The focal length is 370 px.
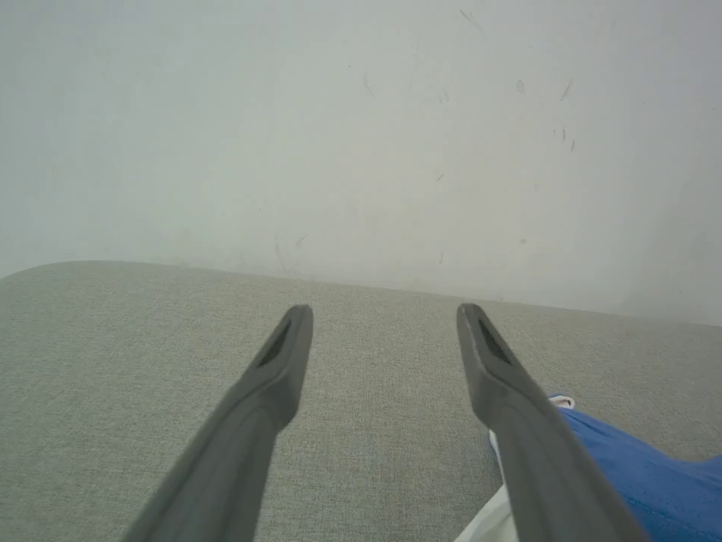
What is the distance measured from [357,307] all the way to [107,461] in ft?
0.805

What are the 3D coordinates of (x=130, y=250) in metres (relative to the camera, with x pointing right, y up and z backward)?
(-0.373, 0.033, -0.634)

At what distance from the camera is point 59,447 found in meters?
0.239

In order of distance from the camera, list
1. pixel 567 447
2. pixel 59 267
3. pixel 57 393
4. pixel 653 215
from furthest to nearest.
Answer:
pixel 653 215, pixel 59 267, pixel 57 393, pixel 567 447

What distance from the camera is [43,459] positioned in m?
0.232

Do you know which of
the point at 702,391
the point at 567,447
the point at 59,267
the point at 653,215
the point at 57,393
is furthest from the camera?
the point at 653,215

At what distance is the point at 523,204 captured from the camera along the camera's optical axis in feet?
1.801

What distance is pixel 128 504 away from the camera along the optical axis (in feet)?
0.696

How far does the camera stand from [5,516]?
0.202m

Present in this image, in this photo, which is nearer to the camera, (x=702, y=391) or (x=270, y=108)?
(x=702, y=391)

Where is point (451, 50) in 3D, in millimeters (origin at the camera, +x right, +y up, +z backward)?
(115, 283, -459)

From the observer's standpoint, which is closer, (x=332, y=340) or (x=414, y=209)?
(x=332, y=340)

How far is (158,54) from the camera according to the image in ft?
1.611

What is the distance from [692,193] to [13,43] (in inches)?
38.84

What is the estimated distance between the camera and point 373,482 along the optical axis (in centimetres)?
22.7

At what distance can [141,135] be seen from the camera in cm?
54.4

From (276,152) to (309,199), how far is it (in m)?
0.080

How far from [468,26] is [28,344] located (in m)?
0.561

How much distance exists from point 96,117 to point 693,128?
0.846 m

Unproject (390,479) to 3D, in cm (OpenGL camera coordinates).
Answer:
(1.8, -12.8, -22.9)

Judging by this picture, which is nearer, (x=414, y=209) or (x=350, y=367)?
(x=350, y=367)

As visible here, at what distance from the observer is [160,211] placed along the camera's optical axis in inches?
23.58

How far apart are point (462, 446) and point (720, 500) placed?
177 mm
